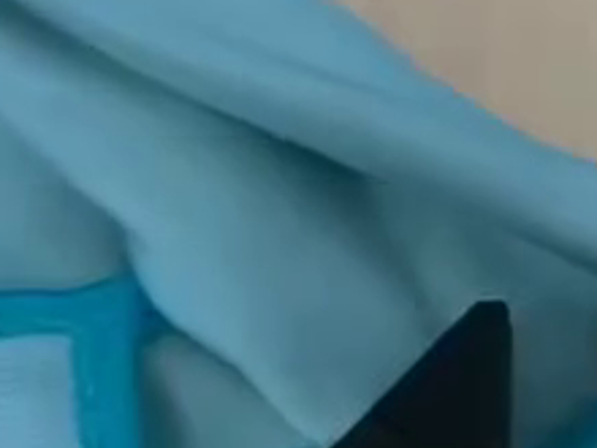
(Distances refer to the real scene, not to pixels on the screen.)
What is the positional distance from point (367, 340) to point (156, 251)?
0.098 feet

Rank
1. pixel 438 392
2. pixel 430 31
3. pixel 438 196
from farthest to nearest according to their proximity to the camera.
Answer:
1. pixel 430 31
2. pixel 438 196
3. pixel 438 392

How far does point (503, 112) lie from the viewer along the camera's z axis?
5.24 inches

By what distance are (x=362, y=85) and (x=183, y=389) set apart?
48mm

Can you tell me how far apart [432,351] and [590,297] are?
1.36 inches

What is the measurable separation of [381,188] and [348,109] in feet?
0.04

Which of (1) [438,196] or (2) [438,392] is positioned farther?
(1) [438,196]

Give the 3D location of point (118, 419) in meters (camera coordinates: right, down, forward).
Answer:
(-0.022, 0.025, 0.121)

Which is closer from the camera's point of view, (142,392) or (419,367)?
(419,367)

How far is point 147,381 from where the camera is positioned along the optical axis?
0.12 metres

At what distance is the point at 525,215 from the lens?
4.21 inches

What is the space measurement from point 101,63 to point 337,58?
3.1 centimetres

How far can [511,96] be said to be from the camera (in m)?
0.13

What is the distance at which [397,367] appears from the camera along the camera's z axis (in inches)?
4.67

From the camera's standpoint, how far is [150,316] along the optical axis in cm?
12.6

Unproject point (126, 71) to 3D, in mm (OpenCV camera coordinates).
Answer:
(-22, -20, 122)

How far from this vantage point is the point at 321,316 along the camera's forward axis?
0.391 ft

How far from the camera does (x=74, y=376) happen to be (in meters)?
0.12

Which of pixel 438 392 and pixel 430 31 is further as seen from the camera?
pixel 430 31

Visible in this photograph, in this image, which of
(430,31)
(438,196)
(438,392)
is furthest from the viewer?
(430,31)

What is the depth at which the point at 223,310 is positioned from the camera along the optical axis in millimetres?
119

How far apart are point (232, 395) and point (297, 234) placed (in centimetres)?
2.4

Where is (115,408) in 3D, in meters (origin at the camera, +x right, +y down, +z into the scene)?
(-0.023, 0.024, 0.121)
